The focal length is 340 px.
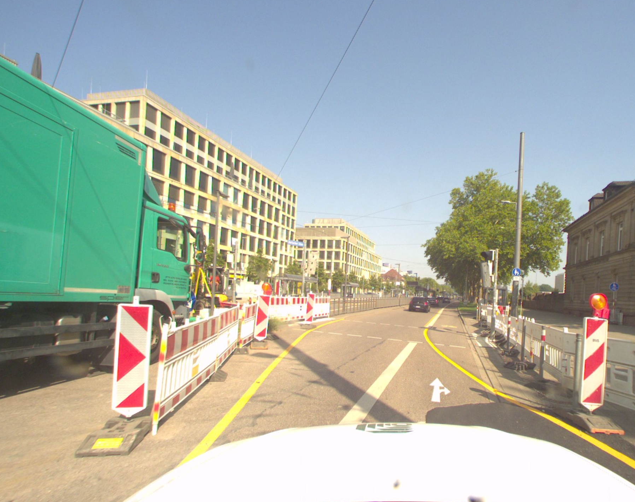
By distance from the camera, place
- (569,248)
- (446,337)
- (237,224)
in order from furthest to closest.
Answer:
(237,224)
(569,248)
(446,337)

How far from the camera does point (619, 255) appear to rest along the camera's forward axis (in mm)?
22357

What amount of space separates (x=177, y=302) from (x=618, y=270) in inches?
1220

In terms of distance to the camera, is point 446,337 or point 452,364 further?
point 446,337

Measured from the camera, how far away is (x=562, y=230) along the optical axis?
38924mm

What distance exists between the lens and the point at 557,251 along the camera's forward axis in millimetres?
39964

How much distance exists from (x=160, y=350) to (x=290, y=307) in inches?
387

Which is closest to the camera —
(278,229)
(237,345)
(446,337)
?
(237,345)

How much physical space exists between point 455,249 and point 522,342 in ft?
122

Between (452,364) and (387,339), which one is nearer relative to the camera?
(452,364)

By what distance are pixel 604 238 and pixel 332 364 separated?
104 feet

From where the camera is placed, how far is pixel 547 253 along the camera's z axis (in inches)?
1545

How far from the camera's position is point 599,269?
25.5 metres

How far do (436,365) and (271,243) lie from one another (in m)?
70.7

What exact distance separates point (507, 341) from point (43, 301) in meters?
10.2

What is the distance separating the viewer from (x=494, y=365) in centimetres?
638

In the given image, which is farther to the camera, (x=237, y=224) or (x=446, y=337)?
(x=237, y=224)

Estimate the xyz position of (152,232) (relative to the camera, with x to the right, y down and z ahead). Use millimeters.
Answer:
(-2810, -282, 6756)

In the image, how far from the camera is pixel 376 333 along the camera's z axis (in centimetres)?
1079

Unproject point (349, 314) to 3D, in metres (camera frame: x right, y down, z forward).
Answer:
(1.83, 3.41, 18.29)

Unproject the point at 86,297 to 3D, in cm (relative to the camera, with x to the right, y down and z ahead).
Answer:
(-321, 69, 553)

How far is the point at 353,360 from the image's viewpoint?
675cm

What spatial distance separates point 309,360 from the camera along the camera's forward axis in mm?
6586
